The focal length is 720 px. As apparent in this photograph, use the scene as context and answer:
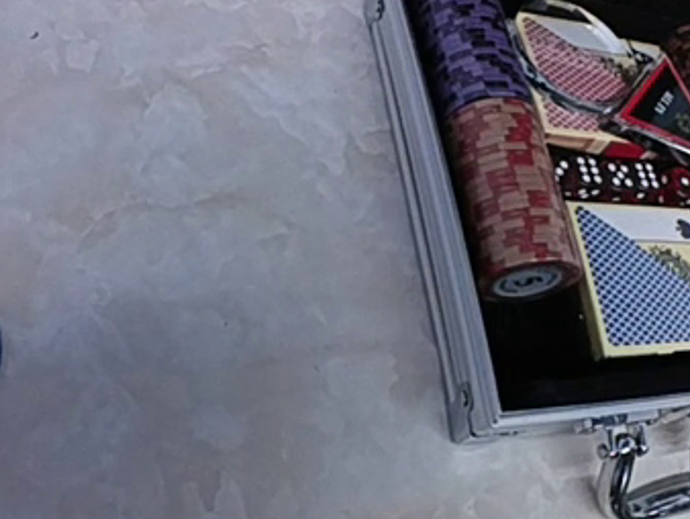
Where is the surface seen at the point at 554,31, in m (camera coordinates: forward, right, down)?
(0.308, 0.094, -0.105)

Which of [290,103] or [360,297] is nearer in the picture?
[360,297]

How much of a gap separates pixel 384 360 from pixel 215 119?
0.115m

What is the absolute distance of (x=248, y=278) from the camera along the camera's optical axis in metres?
0.253

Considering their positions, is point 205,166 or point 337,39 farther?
point 337,39

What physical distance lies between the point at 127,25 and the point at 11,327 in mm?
140

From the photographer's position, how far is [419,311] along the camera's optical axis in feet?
0.868

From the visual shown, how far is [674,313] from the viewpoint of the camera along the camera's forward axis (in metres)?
0.265

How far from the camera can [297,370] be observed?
9.55 inches

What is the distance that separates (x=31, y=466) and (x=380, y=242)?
0.149 metres

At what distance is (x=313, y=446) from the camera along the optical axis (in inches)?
9.15

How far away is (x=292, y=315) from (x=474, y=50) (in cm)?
12.5

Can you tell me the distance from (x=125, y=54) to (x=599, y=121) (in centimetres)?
20.2

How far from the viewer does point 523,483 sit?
24.6 cm

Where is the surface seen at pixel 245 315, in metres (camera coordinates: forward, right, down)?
(0.246, -0.034, 0.019)

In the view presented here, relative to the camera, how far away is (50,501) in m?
0.203

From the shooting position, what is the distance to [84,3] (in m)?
0.289

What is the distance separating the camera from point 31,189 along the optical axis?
0.246 metres

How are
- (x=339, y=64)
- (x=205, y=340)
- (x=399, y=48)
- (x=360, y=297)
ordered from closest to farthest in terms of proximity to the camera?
(x=205, y=340) < (x=360, y=297) < (x=399, y=48) < (x=339, y=64)

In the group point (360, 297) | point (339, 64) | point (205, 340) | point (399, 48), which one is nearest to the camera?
point (205, 340)

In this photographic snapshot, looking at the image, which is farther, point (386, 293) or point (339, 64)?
point (339, 64)

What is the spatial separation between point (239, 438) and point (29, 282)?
0.294 ft

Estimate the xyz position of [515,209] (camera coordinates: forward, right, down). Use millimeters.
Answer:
(244, 58, -18)
